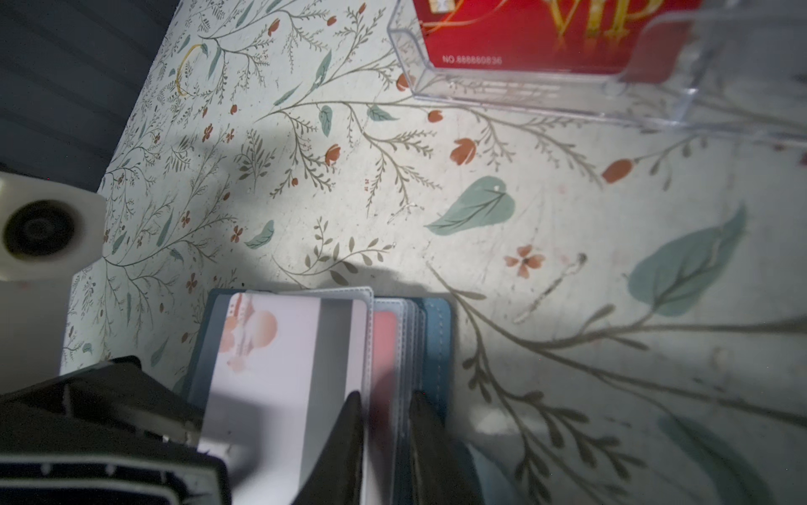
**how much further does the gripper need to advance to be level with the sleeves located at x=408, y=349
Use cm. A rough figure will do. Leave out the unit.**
1

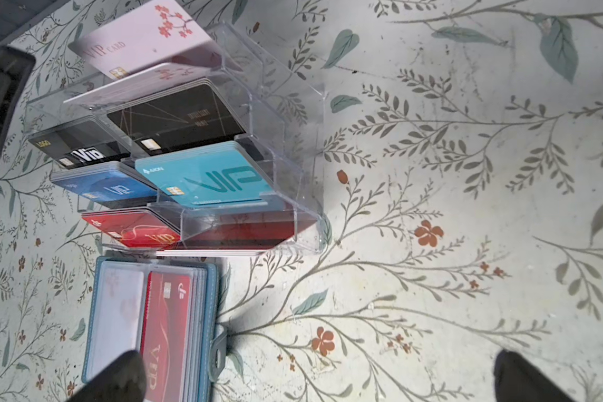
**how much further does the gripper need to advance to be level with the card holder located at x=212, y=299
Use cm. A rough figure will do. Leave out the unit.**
13

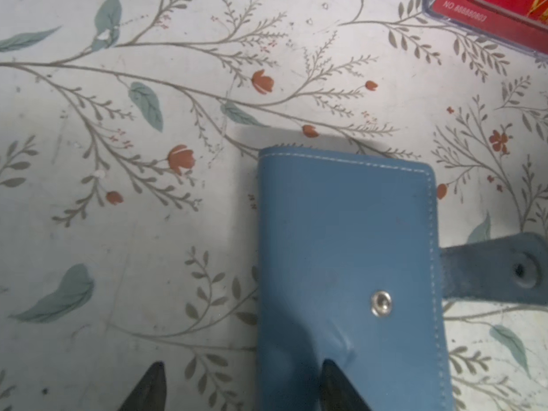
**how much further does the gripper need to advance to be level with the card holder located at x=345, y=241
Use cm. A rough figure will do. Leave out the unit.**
3

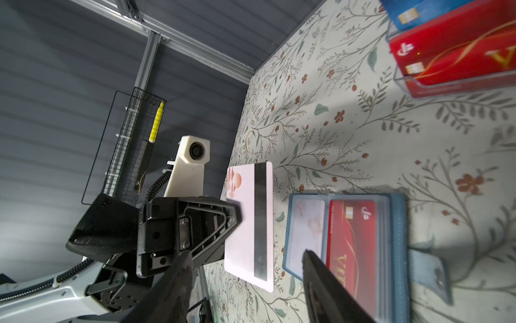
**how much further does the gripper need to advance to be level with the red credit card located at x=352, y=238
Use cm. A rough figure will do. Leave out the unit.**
6

